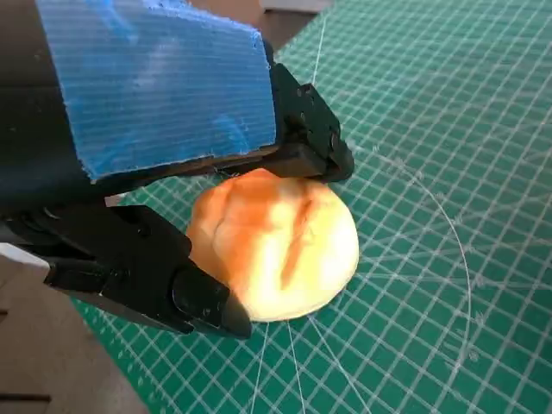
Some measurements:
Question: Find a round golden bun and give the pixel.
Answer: (x=276, y=246)

